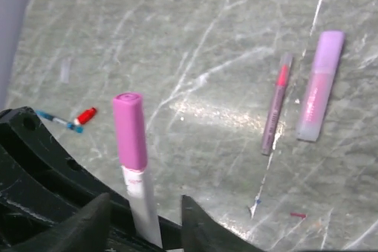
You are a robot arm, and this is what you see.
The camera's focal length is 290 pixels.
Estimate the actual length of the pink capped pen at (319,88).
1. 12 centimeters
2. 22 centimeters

1.

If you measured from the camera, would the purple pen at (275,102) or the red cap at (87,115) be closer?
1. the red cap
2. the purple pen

2.

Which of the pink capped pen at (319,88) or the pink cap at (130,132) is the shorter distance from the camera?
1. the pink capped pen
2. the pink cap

2.

